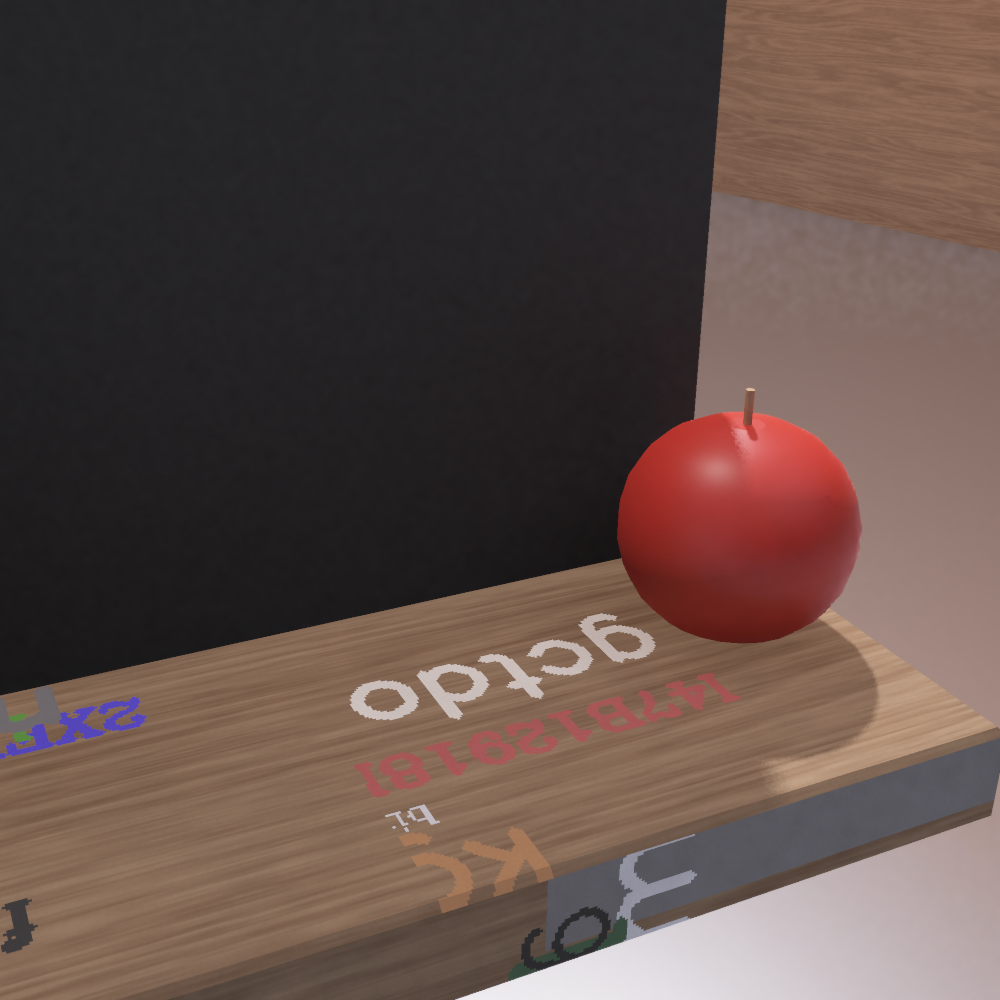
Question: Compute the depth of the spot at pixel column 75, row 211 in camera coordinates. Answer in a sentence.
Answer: The camera is 32.4 cm from the spot at pixel column 75, row 211.

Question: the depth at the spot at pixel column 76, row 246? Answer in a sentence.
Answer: It's 32.7 cm away.

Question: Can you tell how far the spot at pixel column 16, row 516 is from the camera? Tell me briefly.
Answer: Close to 34.6 cm.

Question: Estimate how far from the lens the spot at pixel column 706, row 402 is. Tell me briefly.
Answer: Approximately 232.9 cm.

